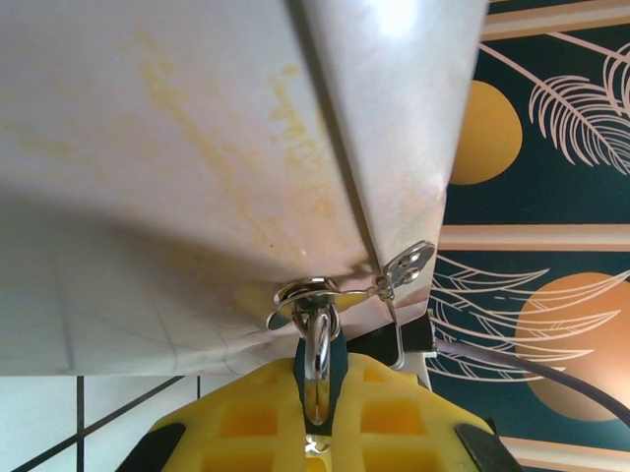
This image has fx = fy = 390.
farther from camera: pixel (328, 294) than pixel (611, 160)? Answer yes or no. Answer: no
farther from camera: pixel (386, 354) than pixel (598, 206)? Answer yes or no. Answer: no
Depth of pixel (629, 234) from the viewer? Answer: 587 millimeters
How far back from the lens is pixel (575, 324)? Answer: 607 millimeters
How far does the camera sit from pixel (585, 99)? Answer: 604 millimeters
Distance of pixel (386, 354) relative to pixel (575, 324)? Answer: 554 millimeters
